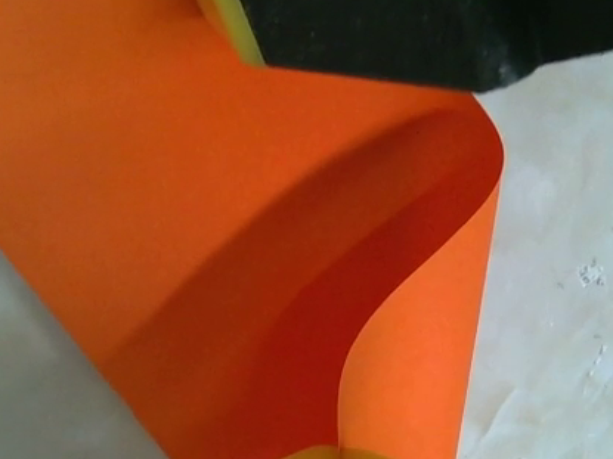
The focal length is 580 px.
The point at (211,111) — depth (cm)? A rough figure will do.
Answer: about 12 centimeters
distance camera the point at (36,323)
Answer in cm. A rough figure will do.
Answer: about 10 centimeters
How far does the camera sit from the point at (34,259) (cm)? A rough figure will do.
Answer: about 10 centimeters
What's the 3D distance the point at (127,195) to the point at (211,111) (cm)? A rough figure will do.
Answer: about 2 centimeters
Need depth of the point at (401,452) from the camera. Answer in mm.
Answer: about 128 millimeters
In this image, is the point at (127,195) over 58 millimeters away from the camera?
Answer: yes
